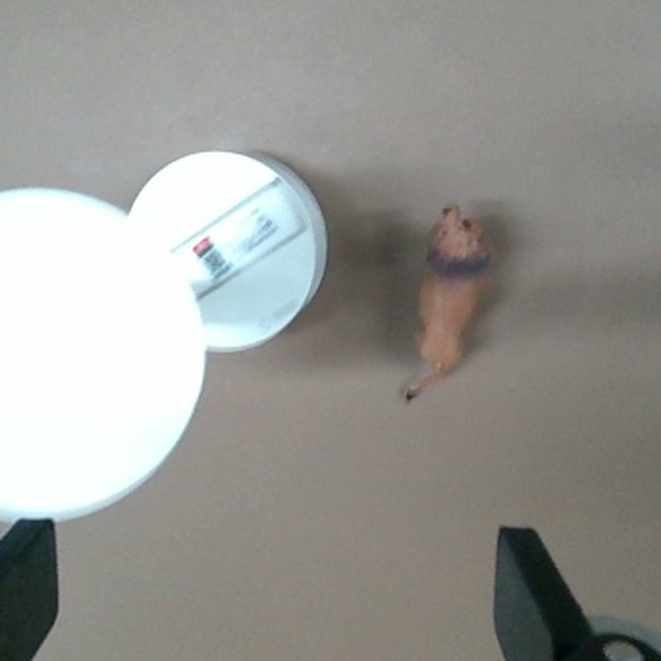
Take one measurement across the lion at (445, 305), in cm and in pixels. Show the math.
True size ≈ 3.0 cm
Endpoints: (419, 301), (474, 311)
Size in the image = √((474 - 419)² + (311 - 301)²) = 56 px
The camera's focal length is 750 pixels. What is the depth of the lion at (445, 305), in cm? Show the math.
Distance from the camera = focal length × true size / size in the image = 750 × 3.0 / 56 = 40.2 cm
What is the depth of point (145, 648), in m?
0.548
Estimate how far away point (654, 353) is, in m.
0.440
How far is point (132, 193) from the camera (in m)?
0.480
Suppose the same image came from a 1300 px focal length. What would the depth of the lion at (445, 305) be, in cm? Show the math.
Distance from the camera = focal length × true size / size in the image = 1300 × 3.0 / 56 = 69.6 cm
